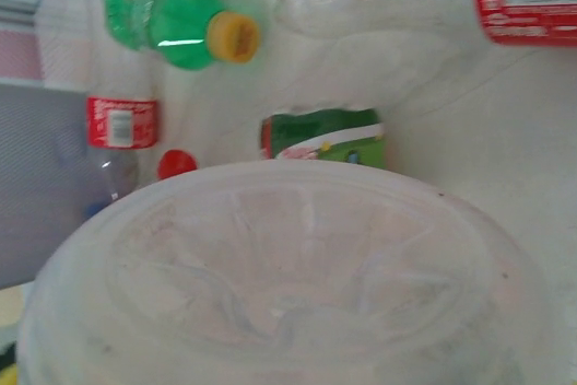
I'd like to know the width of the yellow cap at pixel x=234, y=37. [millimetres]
For the yellow cap at pixel x=234, y=37, the width is 33 millimetres.
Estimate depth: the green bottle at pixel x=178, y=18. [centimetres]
From the lens, the green bottle at pixel x=178, y=18 is about 28.3 centimetres away.
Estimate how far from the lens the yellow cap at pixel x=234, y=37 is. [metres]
Along the camera's viewing axis, the yellow cap at pixel x=234, y=37 is 0.266 metres out.
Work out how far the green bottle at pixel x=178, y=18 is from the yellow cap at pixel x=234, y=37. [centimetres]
The 3D distance between the green bottle at pixel x=178, y=18 and the yellow cap at pixel x=234, y=37 comes to 4.7 centimetres.
